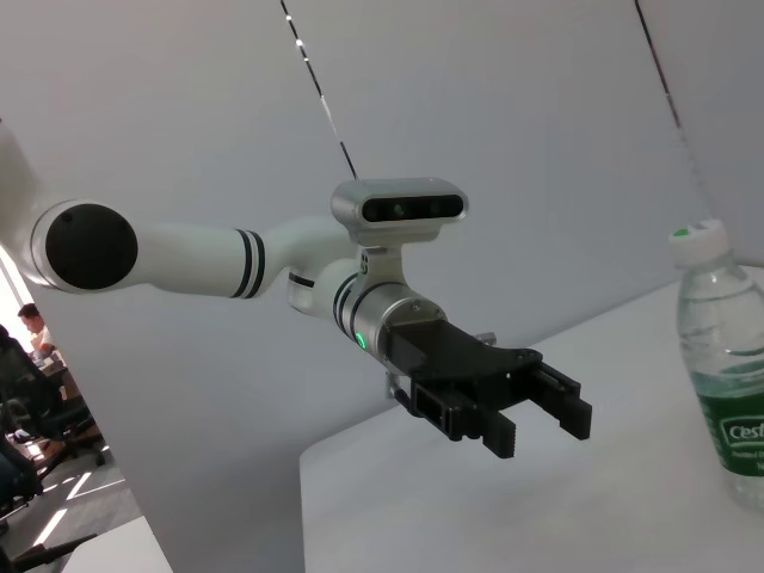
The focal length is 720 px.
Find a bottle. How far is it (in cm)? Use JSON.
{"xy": [724, 359], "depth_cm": 42.1}
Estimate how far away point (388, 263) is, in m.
0.549
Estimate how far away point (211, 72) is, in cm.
83.7
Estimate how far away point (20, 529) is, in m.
3.428
